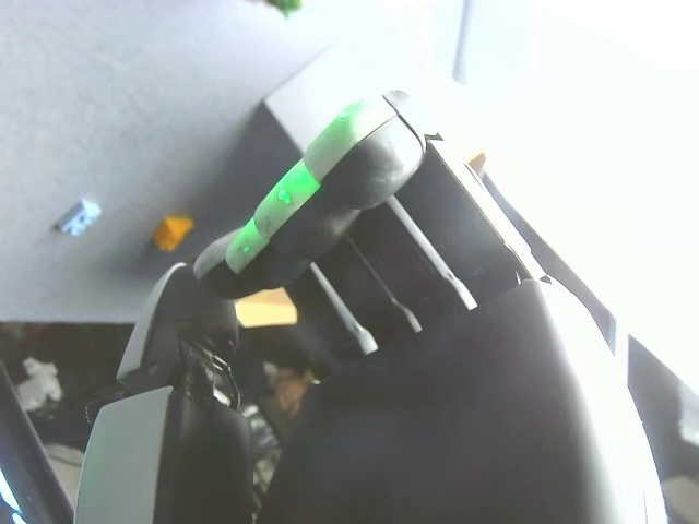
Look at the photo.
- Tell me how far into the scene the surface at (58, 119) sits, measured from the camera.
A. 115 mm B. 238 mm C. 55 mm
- B.
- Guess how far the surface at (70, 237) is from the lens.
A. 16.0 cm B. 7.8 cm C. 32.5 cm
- C.
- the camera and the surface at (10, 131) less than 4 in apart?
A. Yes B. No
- B.
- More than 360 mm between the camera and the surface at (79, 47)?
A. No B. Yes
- A.
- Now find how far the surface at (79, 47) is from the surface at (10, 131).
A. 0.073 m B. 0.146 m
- A.
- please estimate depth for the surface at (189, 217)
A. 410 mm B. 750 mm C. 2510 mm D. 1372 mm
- A.
